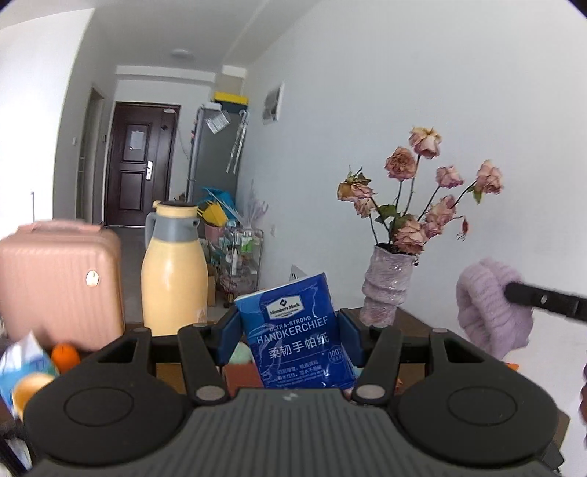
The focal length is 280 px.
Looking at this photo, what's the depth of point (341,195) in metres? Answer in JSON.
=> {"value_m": 0.51}
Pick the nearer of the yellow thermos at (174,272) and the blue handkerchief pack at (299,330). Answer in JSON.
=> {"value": "blue handkerchief pack"}
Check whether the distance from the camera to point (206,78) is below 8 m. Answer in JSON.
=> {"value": true}
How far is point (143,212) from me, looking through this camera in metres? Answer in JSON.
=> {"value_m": 4.14}
